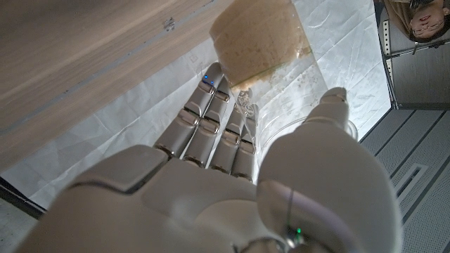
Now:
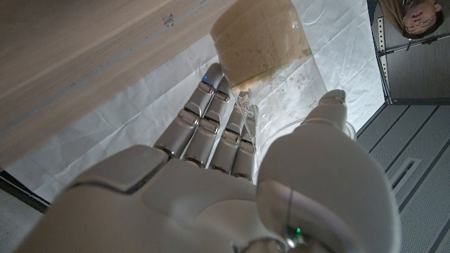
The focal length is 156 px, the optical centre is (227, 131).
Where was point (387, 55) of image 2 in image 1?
[393, 58]
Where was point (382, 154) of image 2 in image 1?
[386, 159]
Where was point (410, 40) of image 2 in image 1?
[416, 43]
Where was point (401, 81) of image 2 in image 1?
[407, 85]
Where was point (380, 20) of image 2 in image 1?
[386, 22]
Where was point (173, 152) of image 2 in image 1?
on the gripper
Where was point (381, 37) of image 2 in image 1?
[386, 40]
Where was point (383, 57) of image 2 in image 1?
[388, 60]
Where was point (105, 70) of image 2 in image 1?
[101, 76]
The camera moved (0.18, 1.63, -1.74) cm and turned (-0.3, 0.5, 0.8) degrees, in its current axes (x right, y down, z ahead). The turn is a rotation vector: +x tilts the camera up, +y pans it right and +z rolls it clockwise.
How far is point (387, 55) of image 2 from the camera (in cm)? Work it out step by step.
Same point in image 1: (393, 58)
Lens distortion: small, but non-square pixels can throw off triangulation
Depth by eye ≈ 160.2 cm
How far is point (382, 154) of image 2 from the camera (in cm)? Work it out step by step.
Same point in image 1: (386, 159)
Lens distortion: small
Corrected for the turn = (386, 159) rotated by (0.3, -0.5, -0.8) degrees = (383, 156)
Disparity in y = 156 - 154 = 2 px, too small to triangulate
Depth by eye ≈ 145.6 cm
